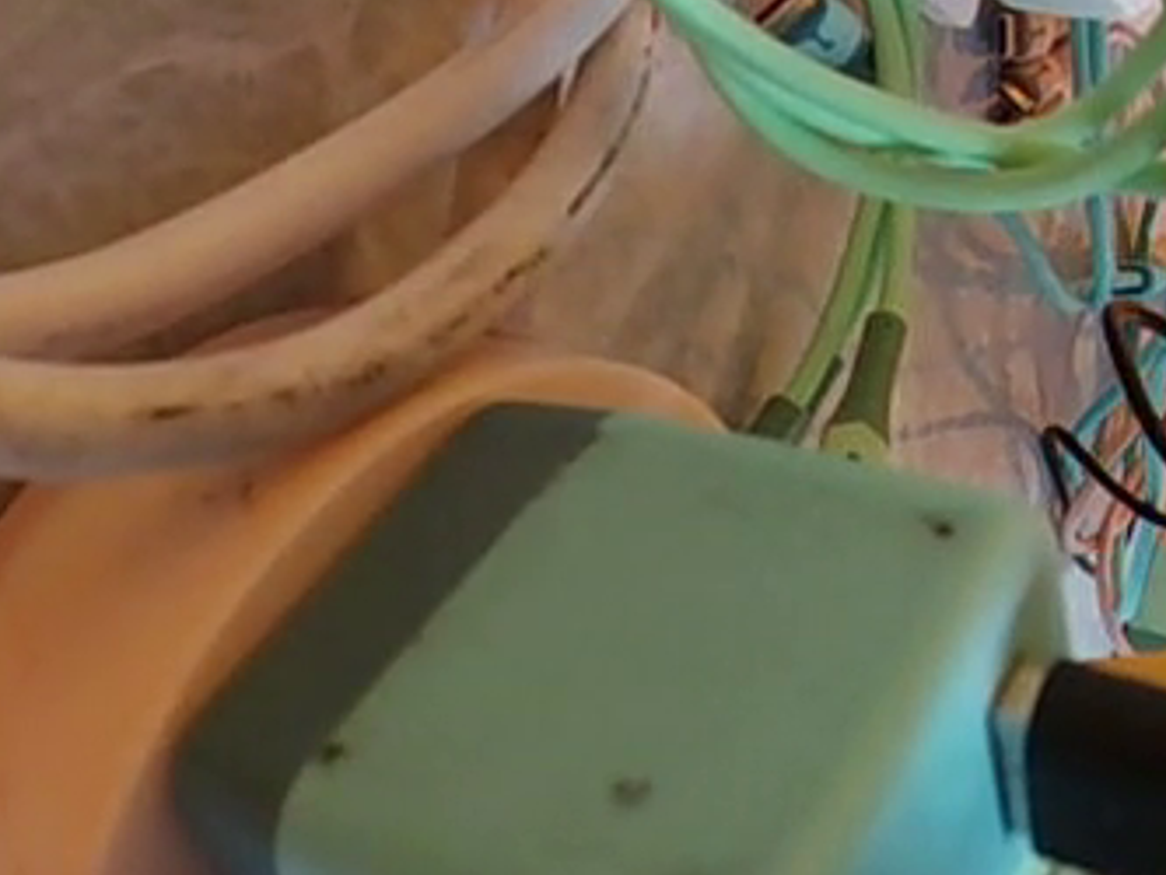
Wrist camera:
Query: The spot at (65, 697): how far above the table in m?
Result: 0.02
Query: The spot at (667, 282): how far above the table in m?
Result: 0.00
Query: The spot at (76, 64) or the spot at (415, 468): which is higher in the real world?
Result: spot at (415, 468)
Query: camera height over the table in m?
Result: 0.10
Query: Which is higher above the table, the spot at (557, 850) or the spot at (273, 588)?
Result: spot at (557, 850)
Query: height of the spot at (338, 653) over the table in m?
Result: 0.04
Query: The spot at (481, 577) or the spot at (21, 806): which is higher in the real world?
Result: spot at (481, 577)
